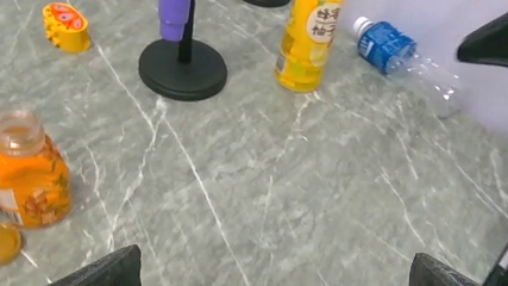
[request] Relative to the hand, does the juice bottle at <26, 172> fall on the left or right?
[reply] left
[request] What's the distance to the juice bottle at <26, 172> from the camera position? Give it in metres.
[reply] approximately 0.391 m
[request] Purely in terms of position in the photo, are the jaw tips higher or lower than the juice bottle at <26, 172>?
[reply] lower
